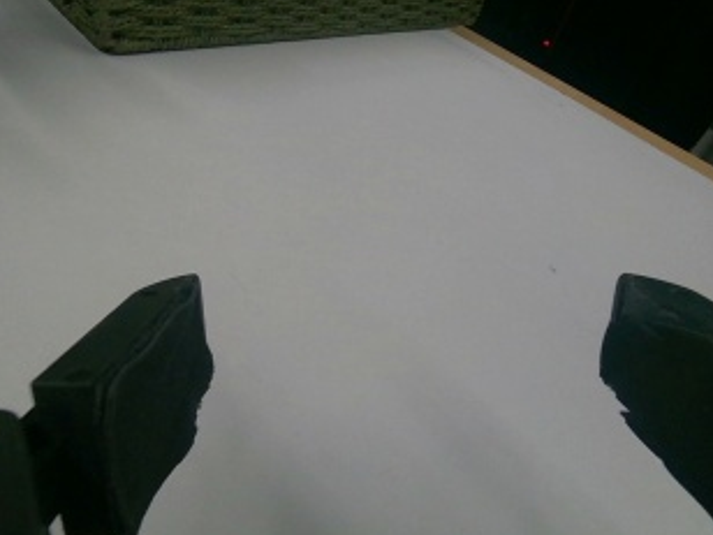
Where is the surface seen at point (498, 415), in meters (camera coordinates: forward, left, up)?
(0.175, -0.050, -0.052)

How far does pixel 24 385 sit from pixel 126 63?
21.4 centimetres

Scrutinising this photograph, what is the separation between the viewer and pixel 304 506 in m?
0.138

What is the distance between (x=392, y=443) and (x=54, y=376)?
11.6 cm

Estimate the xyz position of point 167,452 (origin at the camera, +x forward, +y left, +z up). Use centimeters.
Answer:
(7.2, 2.7, -2.7)

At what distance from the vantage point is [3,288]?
163 mm

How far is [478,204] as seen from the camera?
271 mm

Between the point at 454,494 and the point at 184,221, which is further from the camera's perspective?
the point at 184,221

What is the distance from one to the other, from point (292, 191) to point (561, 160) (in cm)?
19.8

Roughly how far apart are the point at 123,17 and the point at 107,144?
0.102 metres

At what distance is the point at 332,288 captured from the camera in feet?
0.654

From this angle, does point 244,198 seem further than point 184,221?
Yes

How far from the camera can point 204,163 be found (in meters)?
0.238

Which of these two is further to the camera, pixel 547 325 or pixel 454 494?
pixel 547 325

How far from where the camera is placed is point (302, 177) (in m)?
0.249

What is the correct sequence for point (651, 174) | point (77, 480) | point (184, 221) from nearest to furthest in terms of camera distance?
point (77, 480), point (184, 221), point (651, 174)

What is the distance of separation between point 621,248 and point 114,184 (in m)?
0.258

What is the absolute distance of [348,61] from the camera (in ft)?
1.218

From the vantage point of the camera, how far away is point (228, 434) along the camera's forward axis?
147mm

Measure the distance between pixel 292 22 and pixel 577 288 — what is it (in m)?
0.271

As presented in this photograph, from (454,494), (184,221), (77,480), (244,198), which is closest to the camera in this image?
(77,480)

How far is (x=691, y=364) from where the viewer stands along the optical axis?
0.073 metres

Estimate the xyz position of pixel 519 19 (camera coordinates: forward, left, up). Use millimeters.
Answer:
(1828, -597, 906)
